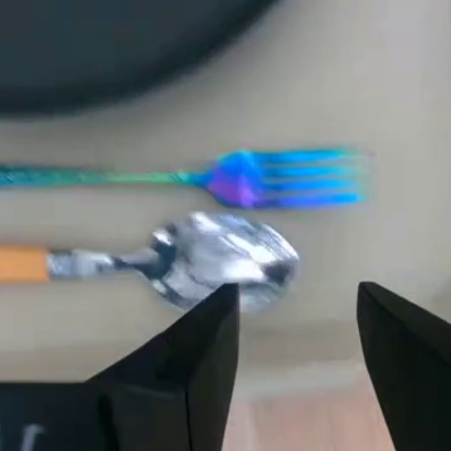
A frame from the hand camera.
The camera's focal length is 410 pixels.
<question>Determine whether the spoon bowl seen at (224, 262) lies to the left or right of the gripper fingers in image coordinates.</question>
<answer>Left</answer>
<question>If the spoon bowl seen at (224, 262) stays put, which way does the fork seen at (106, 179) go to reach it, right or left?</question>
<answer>Right</answer>
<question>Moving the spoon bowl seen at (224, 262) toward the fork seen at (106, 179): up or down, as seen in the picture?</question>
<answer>Up</answer>
